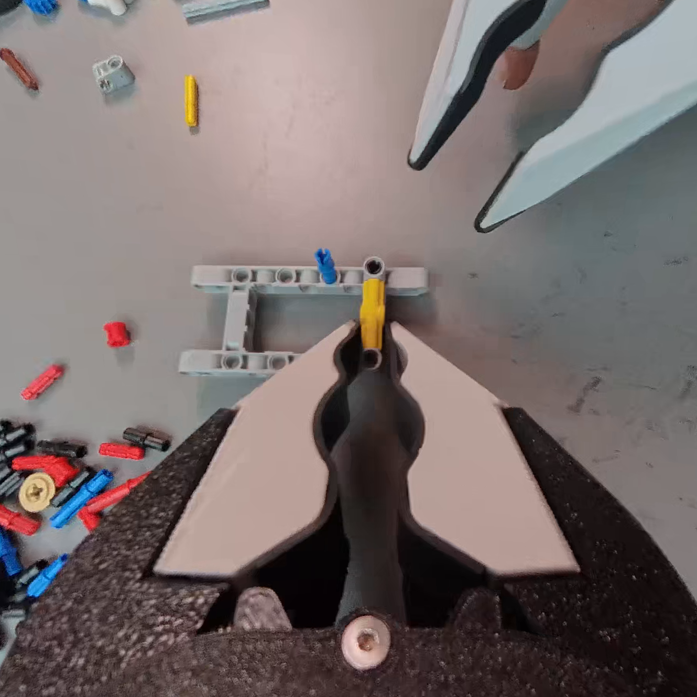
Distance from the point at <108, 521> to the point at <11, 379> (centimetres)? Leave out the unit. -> 13.6
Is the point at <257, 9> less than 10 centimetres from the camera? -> no
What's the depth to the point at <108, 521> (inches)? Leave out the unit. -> 2.8
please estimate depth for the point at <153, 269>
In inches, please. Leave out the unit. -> 7.1
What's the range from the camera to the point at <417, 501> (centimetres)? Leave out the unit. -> 7.2
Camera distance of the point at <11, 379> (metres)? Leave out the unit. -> 0.174
